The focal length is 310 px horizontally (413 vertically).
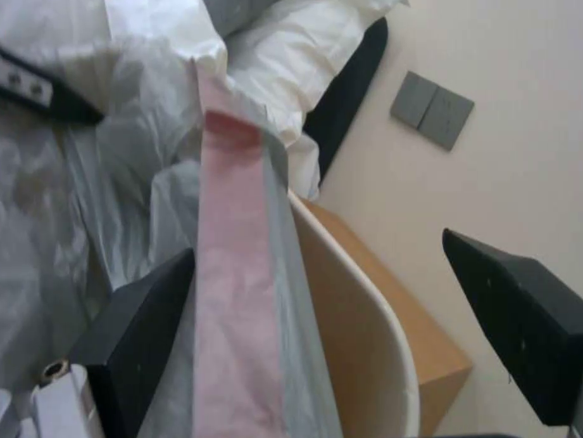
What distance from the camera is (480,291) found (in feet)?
0.330

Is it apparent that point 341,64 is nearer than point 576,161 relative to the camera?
No

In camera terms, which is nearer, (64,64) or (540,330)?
(540,330)

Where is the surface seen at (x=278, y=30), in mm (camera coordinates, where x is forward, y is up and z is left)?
(704, 325, 31)

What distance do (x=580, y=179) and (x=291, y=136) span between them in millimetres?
528

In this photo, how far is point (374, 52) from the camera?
30.64 inches

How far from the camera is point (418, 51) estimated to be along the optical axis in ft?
2.409

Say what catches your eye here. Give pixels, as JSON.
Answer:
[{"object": "pink band", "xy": [235, 293]}]

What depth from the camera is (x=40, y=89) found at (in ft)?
0.581

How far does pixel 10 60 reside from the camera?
0.554ft

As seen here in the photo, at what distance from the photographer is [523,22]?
0.592 m

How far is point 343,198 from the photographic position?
0.817m

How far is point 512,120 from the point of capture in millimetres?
579

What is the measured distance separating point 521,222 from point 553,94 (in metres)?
0.182

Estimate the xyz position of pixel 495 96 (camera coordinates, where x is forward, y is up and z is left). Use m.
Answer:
(0.606, 0.185, -0.410)

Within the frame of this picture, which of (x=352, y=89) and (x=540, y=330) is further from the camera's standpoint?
(x=352, y=89)

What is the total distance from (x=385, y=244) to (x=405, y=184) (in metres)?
0.114

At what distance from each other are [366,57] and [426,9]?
0.535 feet
